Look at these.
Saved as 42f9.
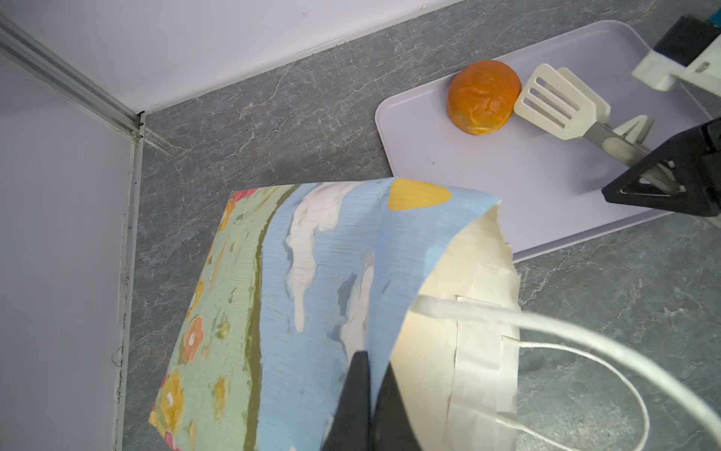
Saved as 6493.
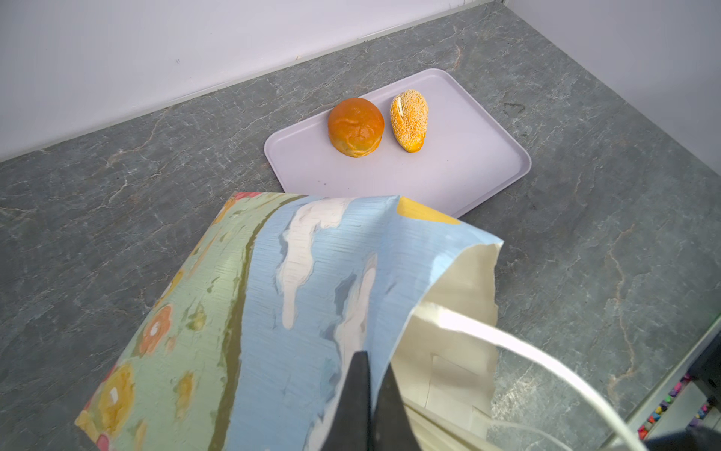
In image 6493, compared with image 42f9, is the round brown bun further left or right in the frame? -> left
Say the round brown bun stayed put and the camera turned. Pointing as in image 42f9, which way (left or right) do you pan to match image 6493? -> right
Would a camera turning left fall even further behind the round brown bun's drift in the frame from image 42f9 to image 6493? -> no
